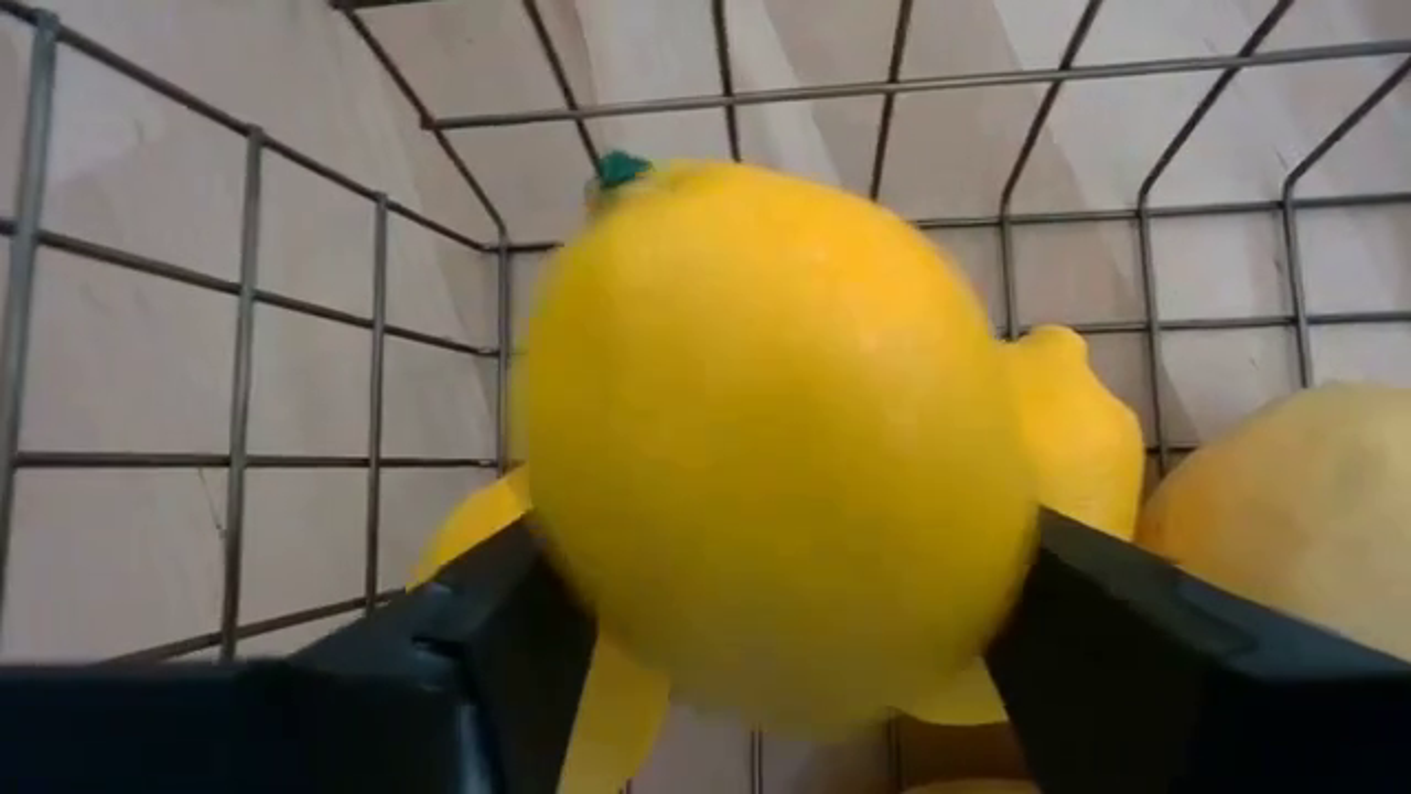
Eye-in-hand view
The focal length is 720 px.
* **true width of the yellow lemon at (772, 442):** 5.2 cm
* **camera depth of the yellow lemon at (772, 442):** 7.0 cm
